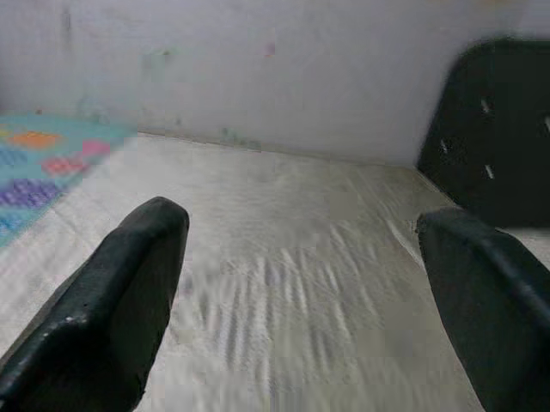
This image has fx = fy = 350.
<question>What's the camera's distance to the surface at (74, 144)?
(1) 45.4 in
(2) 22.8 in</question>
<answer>(1)</answer>
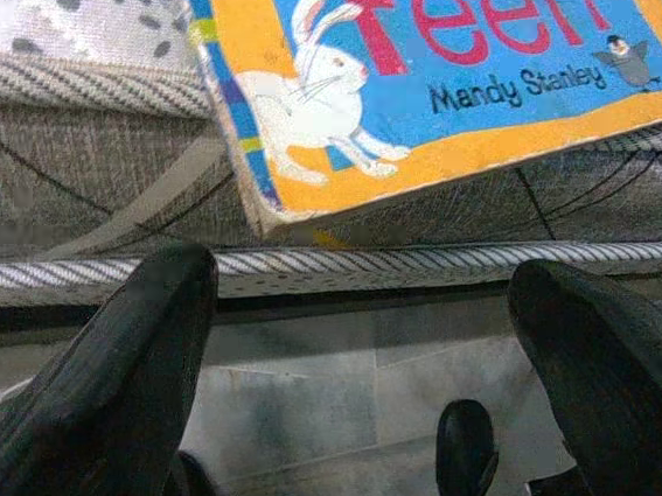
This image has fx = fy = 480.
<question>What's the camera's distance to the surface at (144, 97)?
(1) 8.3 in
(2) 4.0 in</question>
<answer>(2)</answer>
